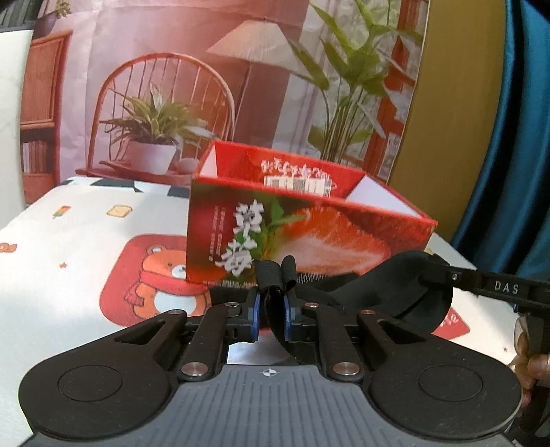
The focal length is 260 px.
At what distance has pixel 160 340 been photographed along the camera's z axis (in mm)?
71

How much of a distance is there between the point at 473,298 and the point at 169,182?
2.654 feet

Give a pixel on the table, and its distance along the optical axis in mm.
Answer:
(69,248), 278 mm

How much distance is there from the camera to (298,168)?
0.469m

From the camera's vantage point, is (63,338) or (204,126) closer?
(63,338)

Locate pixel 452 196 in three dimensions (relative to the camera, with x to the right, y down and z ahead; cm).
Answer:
(59.9, -12.0, 69.1)

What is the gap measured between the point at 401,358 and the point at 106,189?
57.5cm

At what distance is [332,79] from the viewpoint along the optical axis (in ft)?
1.997

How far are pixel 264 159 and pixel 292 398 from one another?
43.9cm

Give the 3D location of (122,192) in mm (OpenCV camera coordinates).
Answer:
(-308, -84, 468)

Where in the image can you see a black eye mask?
(388,289)

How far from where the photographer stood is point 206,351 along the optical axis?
68 mm

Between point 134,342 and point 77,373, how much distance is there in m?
0.027

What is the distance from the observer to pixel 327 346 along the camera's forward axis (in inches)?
2.83

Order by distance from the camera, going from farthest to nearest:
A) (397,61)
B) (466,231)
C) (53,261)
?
(466,231) > (397,61) > (53,261)

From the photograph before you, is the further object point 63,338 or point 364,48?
point 364,48

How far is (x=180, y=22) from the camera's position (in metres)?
0.471

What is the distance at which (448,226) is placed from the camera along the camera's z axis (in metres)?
0.725

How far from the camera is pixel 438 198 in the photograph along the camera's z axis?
2.358 ft
